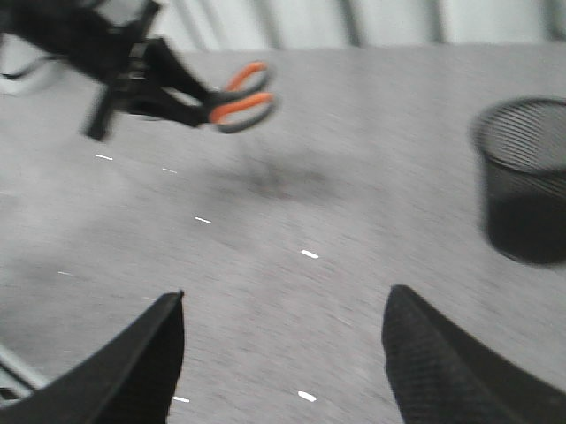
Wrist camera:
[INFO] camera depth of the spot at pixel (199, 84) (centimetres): 41.7
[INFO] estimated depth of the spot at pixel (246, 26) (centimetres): 81.2
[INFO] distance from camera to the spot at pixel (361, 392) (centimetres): 30.2
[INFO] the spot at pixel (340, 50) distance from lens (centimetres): 73.1
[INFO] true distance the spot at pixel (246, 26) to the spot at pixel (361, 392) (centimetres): 69.8
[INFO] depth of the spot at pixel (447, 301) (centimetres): 33.6
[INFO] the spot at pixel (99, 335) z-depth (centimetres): 41.4
